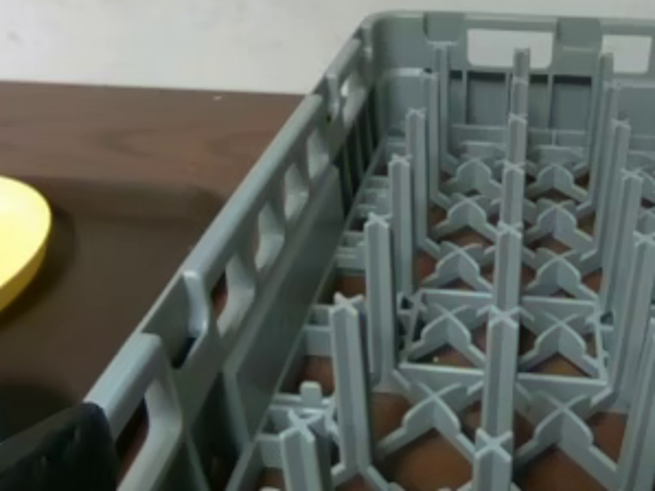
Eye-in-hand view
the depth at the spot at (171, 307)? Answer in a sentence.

I'd estimate 25.0 cm.

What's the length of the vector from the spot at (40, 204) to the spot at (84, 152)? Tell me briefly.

Just about 11.0 cm.

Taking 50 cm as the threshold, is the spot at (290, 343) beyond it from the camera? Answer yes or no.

no

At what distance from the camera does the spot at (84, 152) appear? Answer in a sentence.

The depth is 56.6 cm.

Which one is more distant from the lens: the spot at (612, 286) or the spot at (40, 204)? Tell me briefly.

Looks like the spot at (40, 204).

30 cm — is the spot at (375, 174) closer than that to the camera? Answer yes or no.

no

